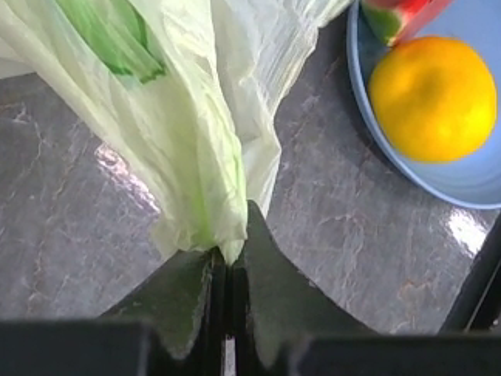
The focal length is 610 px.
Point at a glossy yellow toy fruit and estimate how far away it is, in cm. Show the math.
Position in the image: (433, 90)
Edge pixels: (414, 39), (454, 157)
Apparent size = sqrt((454 - 414)^2 + (157 - 39)^2) = 125 px
True size ≈ 7.2 cm
Distance = focal length * true size / apparent size = 610 * 7.2 / 125 = 35.1 cm
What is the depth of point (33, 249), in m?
0.292
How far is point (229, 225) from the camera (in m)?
0.115
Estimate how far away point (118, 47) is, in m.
0.121
